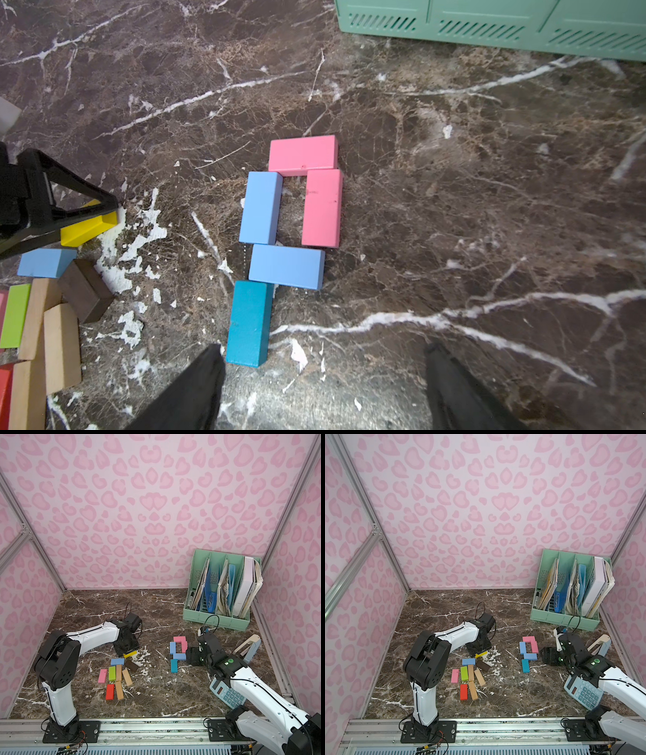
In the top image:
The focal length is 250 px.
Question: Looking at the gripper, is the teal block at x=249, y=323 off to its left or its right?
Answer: Left

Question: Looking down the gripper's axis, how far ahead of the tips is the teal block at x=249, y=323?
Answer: About 0.084 m

